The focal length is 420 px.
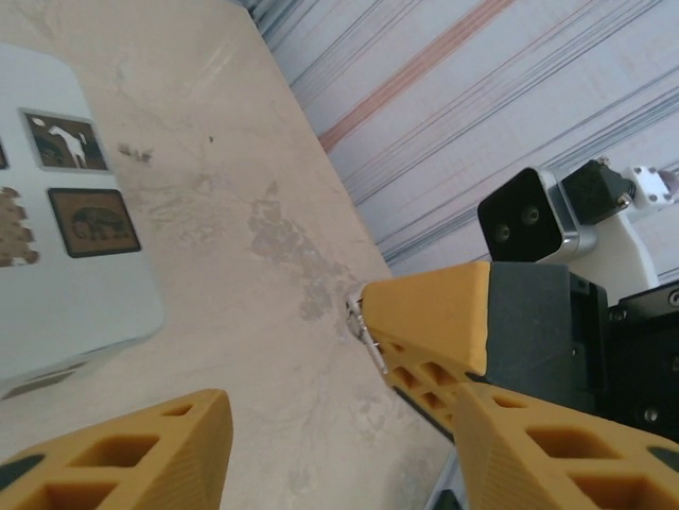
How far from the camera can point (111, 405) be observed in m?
0.260

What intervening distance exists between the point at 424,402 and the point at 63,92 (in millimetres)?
254

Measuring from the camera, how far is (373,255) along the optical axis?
598 mm

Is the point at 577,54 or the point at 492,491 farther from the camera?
the point at 577,54

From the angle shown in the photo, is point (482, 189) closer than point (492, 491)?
No

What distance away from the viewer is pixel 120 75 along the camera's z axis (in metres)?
0.391

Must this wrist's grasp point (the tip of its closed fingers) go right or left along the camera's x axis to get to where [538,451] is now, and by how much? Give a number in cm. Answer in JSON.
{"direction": "right", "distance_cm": 3.0}

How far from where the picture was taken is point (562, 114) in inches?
20.74

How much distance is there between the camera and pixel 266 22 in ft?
2.325

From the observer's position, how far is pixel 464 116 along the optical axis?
1.926 ft

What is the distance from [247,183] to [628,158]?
46.1 cm

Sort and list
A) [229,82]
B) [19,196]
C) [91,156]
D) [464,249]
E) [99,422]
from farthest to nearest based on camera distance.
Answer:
[464,249], [229,82], [99,422], [91,156], [19,196]

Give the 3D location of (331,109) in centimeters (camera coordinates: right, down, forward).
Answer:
(-0.6, -23.6, 68.7)

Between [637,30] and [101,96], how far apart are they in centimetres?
58.2

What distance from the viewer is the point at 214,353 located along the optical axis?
33.2 cm

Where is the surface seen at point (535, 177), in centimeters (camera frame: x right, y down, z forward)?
(8.8, -3.3, 18.0)

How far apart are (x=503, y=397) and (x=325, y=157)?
565mm

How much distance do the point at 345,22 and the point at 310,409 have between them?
573 mm

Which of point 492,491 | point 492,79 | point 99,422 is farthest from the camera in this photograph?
point 492,79

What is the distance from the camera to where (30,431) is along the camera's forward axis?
22.4cm

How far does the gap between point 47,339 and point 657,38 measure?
2.093 feet

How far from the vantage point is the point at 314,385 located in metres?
0.397

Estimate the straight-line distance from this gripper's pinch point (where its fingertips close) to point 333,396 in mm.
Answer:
333

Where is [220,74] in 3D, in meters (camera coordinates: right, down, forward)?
(-0.144, -0.222, 0.514)

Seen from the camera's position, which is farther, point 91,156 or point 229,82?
point 229,82

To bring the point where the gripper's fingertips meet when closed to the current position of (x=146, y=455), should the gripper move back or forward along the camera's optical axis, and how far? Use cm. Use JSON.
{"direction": "back", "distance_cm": 2.6}

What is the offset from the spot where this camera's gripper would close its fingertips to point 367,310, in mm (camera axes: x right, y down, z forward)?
(9, -16, 36)
